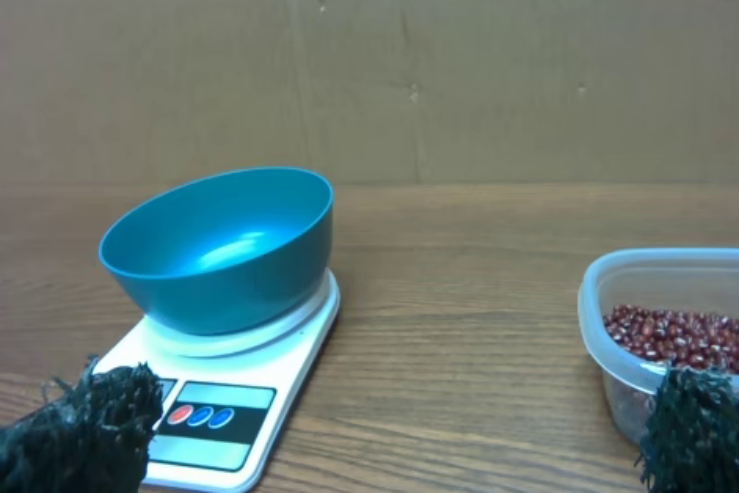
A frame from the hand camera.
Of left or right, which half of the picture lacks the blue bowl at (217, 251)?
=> Right
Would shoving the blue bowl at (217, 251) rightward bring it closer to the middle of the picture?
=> Yes
